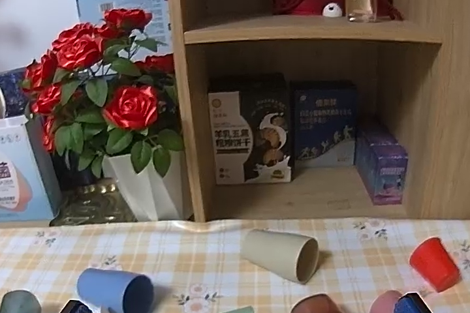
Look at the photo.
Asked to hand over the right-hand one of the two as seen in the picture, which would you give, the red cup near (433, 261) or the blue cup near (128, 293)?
The red cup.
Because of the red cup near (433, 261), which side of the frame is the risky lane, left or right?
Right.
